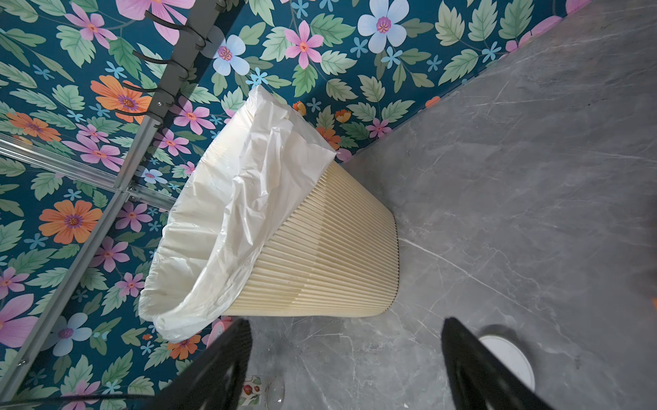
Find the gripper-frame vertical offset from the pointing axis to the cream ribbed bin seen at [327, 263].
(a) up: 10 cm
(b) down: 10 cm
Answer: (b) down: 10 cm
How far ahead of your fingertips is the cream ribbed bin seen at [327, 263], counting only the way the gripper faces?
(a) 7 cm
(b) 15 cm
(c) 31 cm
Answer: (b) 15 cm
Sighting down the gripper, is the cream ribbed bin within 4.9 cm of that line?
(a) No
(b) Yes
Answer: (a) No
